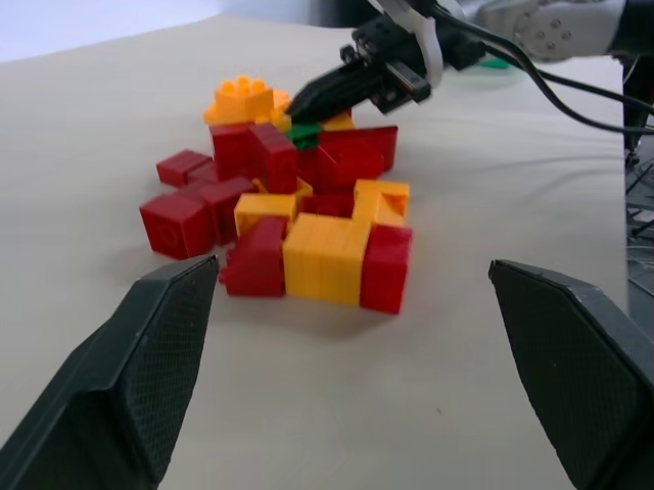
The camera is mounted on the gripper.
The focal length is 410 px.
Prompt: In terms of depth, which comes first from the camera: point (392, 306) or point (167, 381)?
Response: point (167, 381)

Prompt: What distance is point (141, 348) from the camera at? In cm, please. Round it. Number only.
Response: 6

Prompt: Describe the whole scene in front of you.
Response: A loose pile of red and yellow-orange toy blocks, with a bit of green among them, sits on a pale tabletop. My two dark gripper fingers frame the view from the lower left and right. At the top right, another robot arm with a black gripper and dark cables reaches in toward the far side of the pile.

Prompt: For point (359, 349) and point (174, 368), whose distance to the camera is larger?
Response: point (359, 349)

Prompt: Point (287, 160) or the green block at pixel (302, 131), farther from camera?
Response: green block at pixel (302, 131)

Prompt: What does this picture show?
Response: It shows a pile of mostly red and yellow toy blocks on a light-coloured table, with my gripper fingers in the foreground and another robot arm reaching in from behind.

